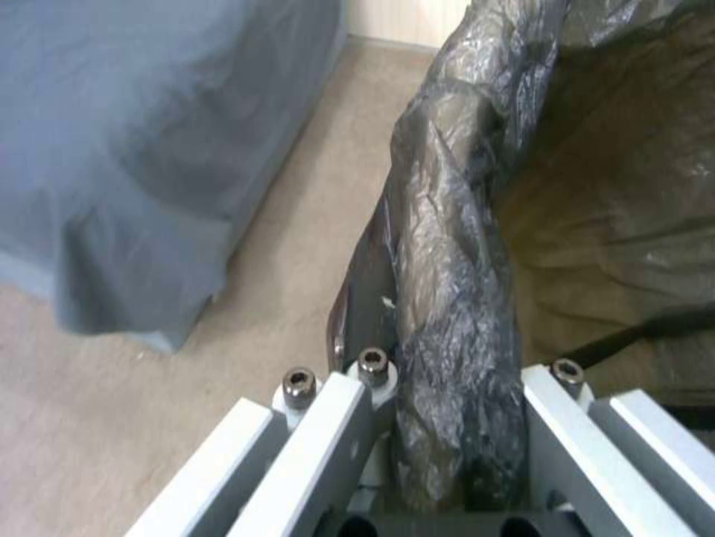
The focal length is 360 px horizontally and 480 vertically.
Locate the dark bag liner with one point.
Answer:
(447,313)

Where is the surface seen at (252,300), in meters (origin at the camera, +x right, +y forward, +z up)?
(-0.175, 0.605, -0.034)

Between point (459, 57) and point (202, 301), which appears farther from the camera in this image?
point (202, 301)

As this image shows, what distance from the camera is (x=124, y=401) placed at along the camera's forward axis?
528mm

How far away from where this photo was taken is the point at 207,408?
518 mm

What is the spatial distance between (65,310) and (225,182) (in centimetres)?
21.5

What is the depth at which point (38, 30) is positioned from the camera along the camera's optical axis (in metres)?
0.460

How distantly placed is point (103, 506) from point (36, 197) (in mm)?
302

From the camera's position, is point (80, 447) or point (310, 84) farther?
point (310, 84)

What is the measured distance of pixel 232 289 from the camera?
2.039 feet

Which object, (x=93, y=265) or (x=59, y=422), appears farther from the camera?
(x=59, y=422)

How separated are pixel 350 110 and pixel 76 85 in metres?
0.541

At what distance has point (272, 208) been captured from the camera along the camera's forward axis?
0.704 meters

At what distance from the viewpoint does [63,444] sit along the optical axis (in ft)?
1.639

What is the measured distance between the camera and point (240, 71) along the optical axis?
496mm

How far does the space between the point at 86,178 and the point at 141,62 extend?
134 millimetres

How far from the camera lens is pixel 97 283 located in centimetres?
37.8

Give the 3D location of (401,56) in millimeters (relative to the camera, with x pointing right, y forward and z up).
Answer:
(106, 928, 413)
